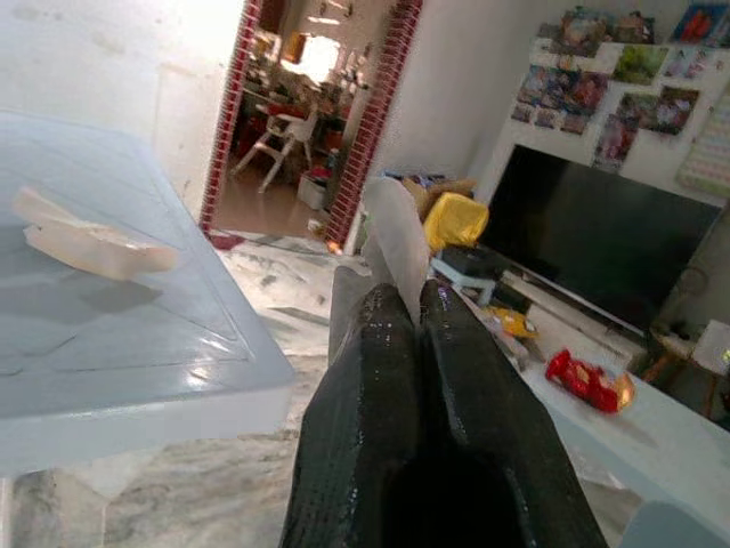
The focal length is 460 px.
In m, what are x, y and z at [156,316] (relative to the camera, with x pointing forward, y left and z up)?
(0.343, 0.154, -0.036)

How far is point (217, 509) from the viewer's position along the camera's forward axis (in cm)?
103.5

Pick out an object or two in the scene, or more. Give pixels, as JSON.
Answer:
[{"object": "dark television", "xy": [593, 244]}]

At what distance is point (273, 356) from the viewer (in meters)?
0.346

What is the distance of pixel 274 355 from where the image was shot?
0.347 meters

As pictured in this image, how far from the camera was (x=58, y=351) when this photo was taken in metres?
0.278

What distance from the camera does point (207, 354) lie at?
1.057ft

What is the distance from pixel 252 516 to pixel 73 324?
35.91 inches

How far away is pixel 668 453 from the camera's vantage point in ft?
3.157

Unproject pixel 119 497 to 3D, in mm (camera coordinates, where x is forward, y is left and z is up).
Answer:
(993, 527, -491)

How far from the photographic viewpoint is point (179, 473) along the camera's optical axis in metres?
1.092

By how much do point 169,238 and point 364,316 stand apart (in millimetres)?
473

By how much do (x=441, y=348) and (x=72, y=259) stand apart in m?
0.383

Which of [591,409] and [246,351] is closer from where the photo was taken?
[246,351]

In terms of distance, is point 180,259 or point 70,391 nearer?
point 70,391

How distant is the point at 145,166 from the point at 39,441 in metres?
0.593

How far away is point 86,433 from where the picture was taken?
24.9 centimetres
